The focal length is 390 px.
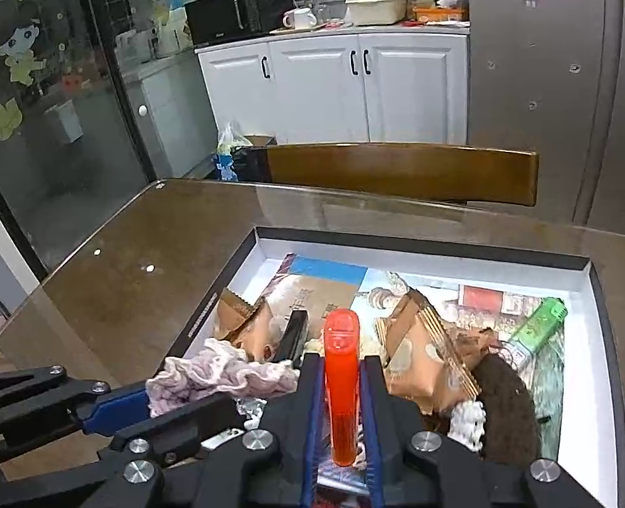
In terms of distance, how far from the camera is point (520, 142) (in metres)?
1.01

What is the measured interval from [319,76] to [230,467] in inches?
68.05

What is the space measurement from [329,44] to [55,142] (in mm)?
1240

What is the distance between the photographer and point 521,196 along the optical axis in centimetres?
43.8

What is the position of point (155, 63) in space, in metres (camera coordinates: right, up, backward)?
(-0.840, 0.995, -1.746)

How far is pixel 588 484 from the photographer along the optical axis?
15.8 centimetres

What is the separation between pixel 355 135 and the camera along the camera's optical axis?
1713mm

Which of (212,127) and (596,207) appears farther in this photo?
(212,127)

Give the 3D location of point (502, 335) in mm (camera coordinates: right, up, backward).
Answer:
(142, -61, -261)

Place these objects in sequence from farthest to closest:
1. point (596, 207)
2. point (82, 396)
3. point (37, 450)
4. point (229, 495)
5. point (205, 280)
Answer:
1. point (596, 207)
2. point (205, 280)
3. point (37, 450)
4. point (82, 396)
5. point (229, 495)

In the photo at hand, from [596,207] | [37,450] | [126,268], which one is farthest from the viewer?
[596,207]

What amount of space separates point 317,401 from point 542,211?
1.28 m

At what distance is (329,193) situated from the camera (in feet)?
1.56

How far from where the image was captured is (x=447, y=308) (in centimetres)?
29.2

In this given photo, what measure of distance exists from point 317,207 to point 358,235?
0.13 metres

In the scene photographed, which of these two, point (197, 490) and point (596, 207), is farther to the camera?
point (596, 207)

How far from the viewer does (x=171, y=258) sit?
42.9 cm

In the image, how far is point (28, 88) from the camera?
112.8 cm

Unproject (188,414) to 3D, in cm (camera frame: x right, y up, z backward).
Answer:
(-4.8, -6.0, -13.3)

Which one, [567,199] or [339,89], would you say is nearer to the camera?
[567,199]

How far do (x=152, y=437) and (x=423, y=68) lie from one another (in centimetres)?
157.0

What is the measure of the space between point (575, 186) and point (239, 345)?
117.4 cm

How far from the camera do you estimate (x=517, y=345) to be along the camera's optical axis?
241mm
